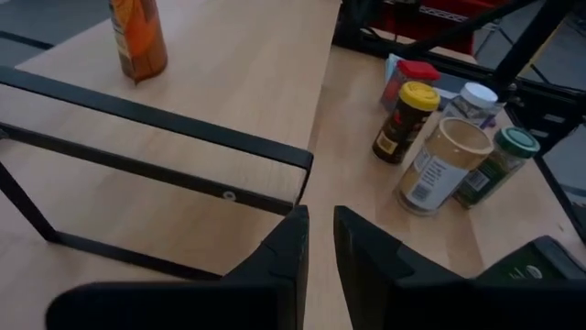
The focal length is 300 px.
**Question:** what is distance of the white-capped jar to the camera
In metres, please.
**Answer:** 0.404

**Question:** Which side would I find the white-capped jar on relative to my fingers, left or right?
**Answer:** right

